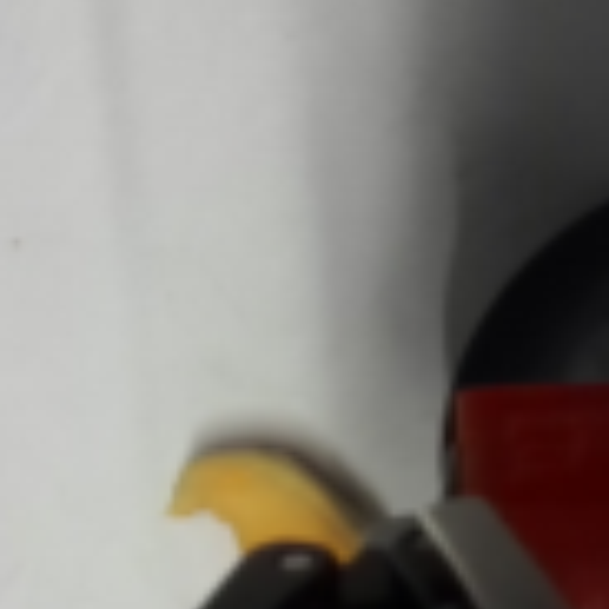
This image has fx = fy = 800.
1. Tell which is farther away: the spot at (493, 82) or the spot at (155, 400).
the spot at (155, 400)
2. the depth at the spot at (23, 479) (meters)?
0.328 m
3. Find the depth of the spot at (579, 254). (Unit: meters)
0.237 m
4. depth check: the spot at (49, 539) vs the spot at (546, 526), which is farther
the spot at (49, 539)
5. I want to know how far the spot at (301, 188) is from the camera. (Unit: meters)
0.285 m
6. How far is the spot at (546, 526) to the spot at (155, 400) (meters)?
0.220 m
